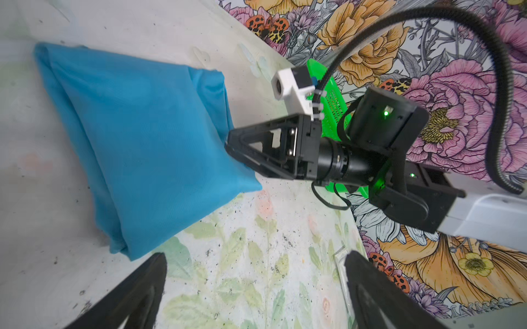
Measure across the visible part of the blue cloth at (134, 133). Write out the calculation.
Physical size ~ 19.6 cm
Opposite edges: (77, 155), (227, 98)
Size in the image = sqrt((227 - 77)**2 + (155 - 98)**2) = 160 px
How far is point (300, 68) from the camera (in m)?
0.253
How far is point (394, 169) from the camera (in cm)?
22.7
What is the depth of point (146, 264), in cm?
8.3
